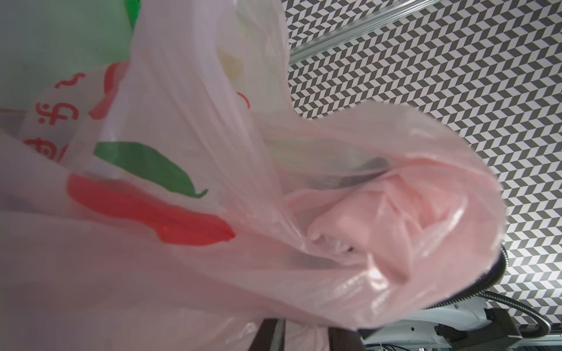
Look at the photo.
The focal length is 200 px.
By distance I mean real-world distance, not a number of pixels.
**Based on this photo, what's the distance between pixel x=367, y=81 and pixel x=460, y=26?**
The Euclidean distance from pixel x=367, y=81 to pixel x=460, y=26 measures 27.8 cm.

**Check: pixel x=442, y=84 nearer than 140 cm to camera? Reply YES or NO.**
YES

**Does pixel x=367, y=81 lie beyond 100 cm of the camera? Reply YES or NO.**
NO

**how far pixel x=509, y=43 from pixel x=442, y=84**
Between pixel x=509, y=43 and pixel x=442, y=84, the distance is 18.1 cm.

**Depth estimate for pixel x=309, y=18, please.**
The depth of pixel x=309, y=18 is 57.0 cm.

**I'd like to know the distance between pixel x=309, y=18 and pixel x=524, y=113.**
Taking depth into account, pixel x=309, y=18 and pixel x=524, y=113 are 65.5 cm apart.

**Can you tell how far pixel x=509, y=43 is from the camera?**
The depth of pixel x=509, y=43 is 55.1 cm.

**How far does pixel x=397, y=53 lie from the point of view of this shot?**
Along the camera's viewing axis, pixel x=397, y=53 is 62.4 cm out.

